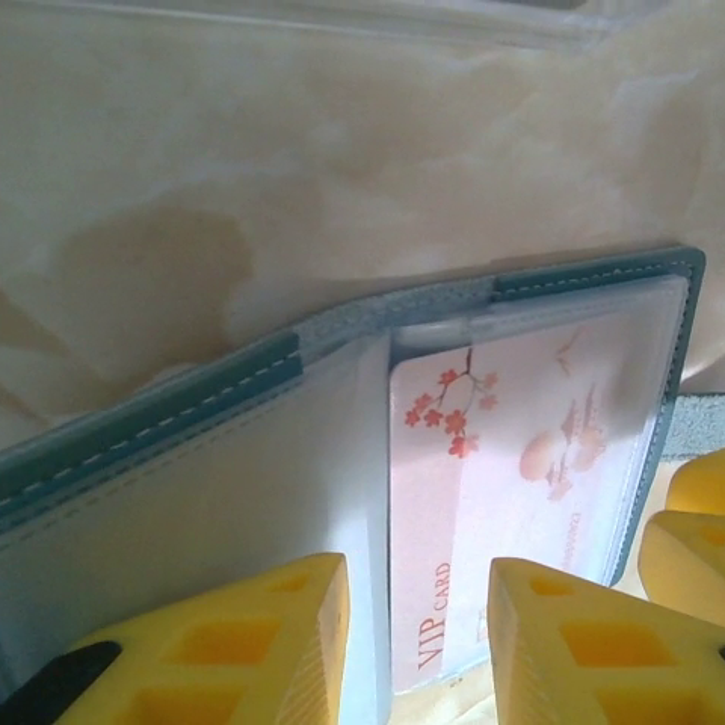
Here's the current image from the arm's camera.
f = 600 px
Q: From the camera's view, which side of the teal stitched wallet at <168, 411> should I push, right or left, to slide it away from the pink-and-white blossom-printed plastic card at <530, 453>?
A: right
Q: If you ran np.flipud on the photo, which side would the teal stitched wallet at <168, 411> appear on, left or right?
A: left
